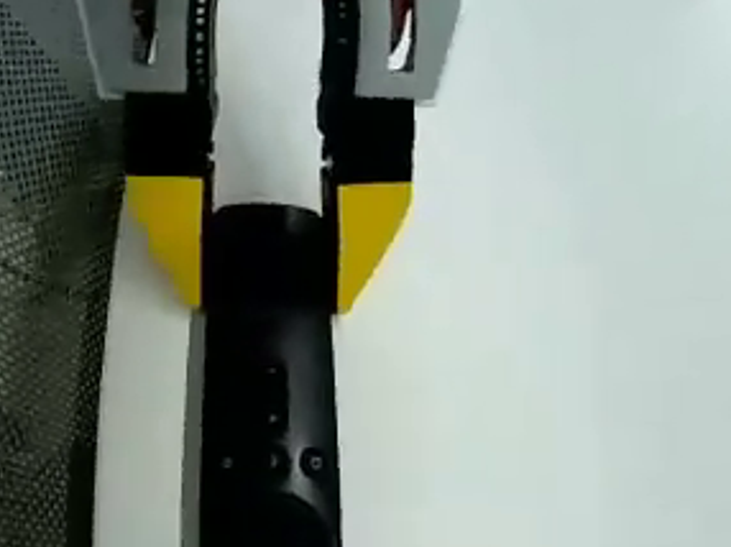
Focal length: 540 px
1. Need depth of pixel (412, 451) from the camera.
15.4 centimeters
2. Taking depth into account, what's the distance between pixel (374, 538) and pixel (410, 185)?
9.8 centimeters
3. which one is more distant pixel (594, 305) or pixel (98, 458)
Pixel (594, 305)
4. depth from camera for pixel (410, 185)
14.6 centimeters
